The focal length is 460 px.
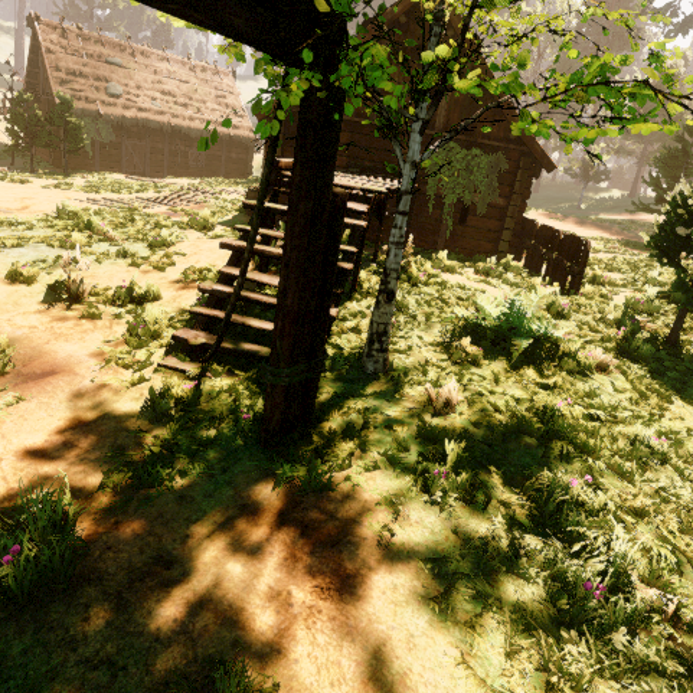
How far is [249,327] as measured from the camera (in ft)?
17.9

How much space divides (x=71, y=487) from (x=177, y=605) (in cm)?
143

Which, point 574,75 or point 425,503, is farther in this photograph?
point 574,75

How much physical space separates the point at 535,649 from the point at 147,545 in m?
2.40

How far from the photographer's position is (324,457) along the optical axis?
398 centimetres

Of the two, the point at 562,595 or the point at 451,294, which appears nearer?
the point at 562,595

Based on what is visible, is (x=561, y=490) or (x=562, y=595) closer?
(x=562, y=595)

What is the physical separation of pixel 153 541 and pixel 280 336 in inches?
63.4

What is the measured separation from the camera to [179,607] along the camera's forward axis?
276 centimetres

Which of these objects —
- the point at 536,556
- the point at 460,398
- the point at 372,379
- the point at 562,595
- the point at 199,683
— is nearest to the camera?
the point at 199,683

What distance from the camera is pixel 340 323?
6.37 metres

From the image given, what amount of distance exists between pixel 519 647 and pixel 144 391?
12.9ft

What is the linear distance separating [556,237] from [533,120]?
8.27 metres

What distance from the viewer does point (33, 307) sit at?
6369 mm

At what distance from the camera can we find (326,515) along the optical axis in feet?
11.4

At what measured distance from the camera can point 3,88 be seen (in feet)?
189

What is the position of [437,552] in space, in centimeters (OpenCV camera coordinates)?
(61, 135, 319)

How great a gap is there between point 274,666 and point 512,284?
9.49m

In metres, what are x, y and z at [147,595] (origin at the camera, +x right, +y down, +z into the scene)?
(-1.13, 1.41, 2.83)

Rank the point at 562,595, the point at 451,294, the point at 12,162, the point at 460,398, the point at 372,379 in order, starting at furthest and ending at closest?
1. the point at 12,162
2. the point at 451,294
3. the point at 372,379
4. the point at 460,398
5. the point at 562,595

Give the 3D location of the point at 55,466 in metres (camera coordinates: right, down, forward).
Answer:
(-2.28, 0.92, 3.81)

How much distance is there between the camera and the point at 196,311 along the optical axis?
555 centimetres

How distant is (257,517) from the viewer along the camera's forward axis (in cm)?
344
